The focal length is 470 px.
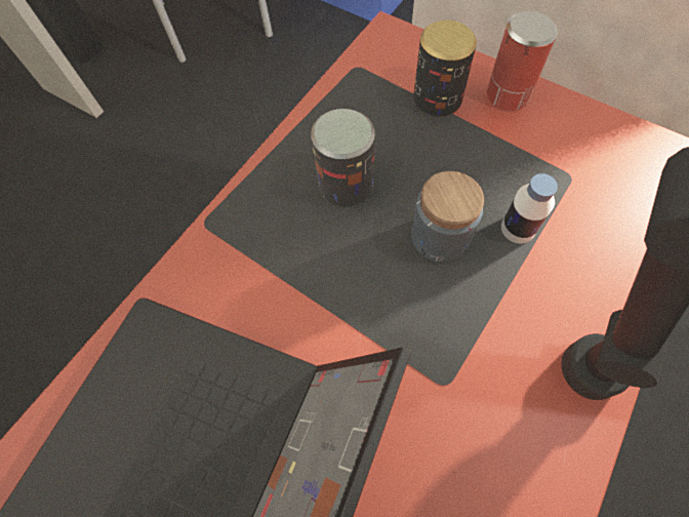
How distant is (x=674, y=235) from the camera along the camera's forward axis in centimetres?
25.1

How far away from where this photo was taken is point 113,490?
0.480 m

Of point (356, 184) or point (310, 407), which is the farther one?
point (356, 184)

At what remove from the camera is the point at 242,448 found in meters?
0.489

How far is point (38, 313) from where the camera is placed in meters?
1.536

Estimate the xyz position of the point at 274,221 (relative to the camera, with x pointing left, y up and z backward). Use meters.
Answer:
(0.091, 0.049, -0.619)

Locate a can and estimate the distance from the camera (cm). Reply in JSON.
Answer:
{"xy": [343, 156], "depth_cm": 52.7}

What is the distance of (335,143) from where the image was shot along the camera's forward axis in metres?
0.533

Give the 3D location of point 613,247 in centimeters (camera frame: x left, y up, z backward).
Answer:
(-34.8, 1.4, -58.2)

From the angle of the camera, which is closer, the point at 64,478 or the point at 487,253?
the point at 64,478

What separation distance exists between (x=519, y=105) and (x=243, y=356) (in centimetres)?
51.9

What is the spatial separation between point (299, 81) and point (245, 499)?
174.9cm

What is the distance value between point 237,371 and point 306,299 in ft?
0.374

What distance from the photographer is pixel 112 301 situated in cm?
154.3

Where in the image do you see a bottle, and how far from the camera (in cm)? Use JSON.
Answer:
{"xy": [529, 208], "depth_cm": 52.5}

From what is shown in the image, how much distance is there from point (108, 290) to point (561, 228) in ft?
4.672

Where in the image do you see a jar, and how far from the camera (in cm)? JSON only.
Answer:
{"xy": [447, 215], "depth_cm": 50.0}

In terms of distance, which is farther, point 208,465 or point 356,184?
point 356,184

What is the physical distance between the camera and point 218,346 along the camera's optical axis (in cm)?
53.8

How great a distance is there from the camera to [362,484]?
0.296m
